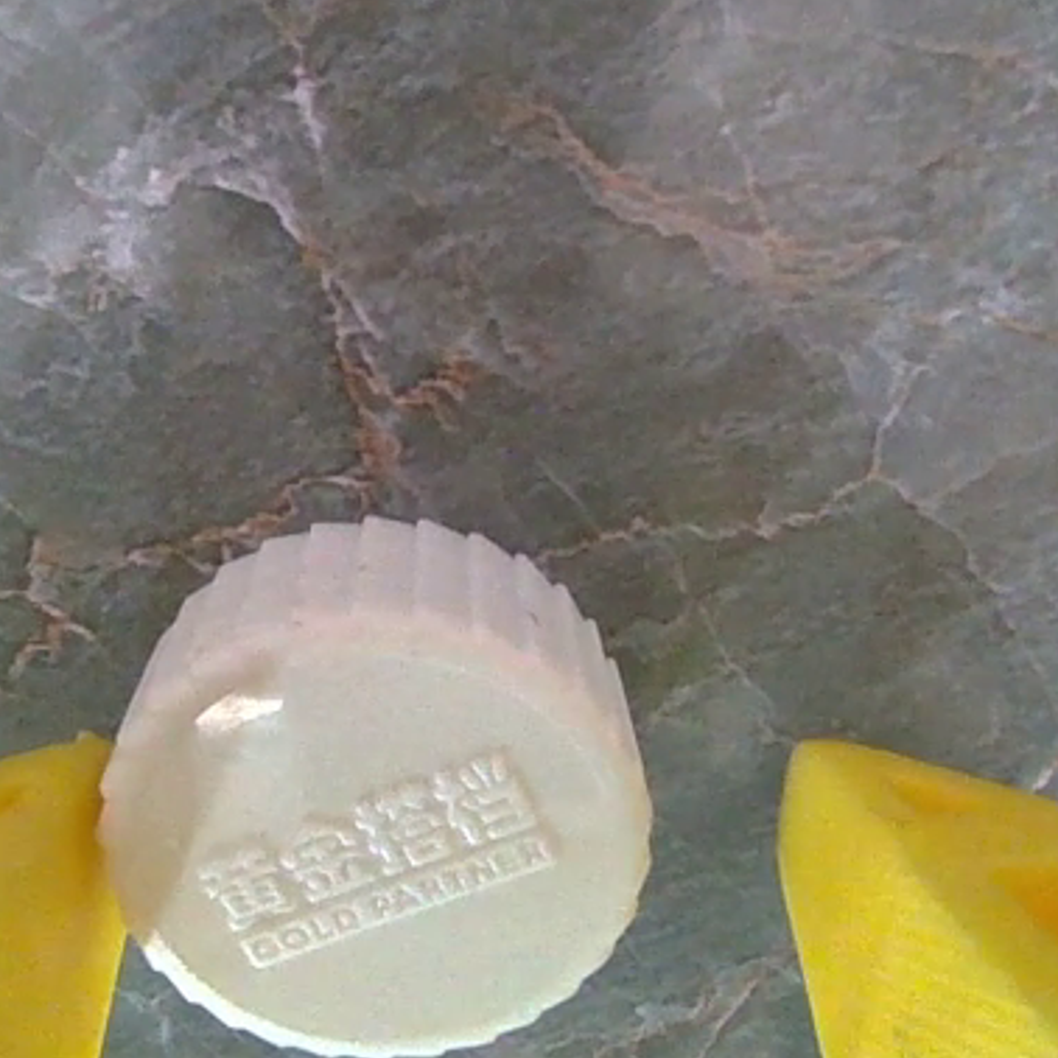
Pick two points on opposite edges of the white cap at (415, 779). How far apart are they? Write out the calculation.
True size ≈ 4.0 cm
Edge pixels: (107, 857), (631, 726)
Apparent size = √((631 − 107)² + (857 − 726)²) = 540 px
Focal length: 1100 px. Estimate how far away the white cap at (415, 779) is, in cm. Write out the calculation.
Distance from the camera = focal length × true size / apparent size = 1100 × 4.0 / 540 = 8.1 cm
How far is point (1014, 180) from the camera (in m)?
0.08
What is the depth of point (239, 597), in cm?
8.3
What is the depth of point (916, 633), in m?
0.09
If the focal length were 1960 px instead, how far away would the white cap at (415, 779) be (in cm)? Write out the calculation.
Distance from the camera = focal length × true size / apparent size = 1960 × 4.0 / 540 = 14.5 cm
